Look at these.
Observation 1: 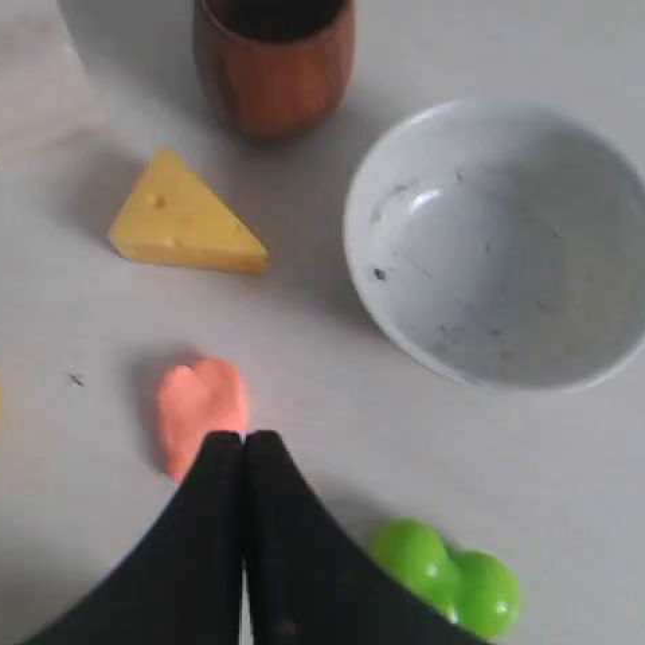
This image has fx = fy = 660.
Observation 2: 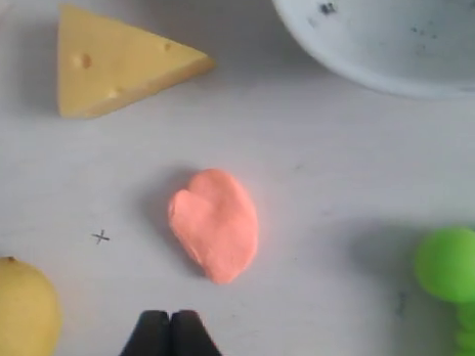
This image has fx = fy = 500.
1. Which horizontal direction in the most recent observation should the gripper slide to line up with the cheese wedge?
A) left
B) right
A) left
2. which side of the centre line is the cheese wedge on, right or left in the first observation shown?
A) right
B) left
B) left
